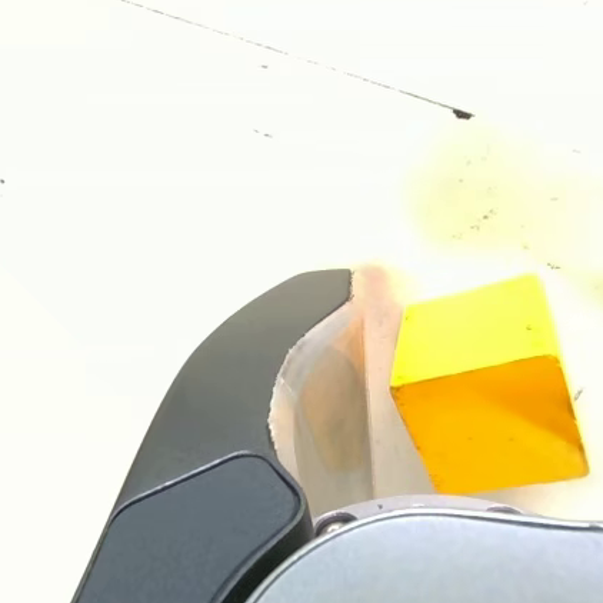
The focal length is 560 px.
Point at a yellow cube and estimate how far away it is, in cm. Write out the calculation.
Position in the image: (479, 383)
Endpoints: (401, 413), (563, 373)
Span in pixels = sqrt((563 - 401)^2 + (413 - 373)^2) = 167 px
Actual span ≈ 4.0 cm
Distance from the camera = focal length * actual span / span in pixels = 560 * 4.0 / 167 = 13.4 cm
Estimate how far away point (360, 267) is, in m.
0.165
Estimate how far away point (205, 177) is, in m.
0.159
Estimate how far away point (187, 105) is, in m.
0.149
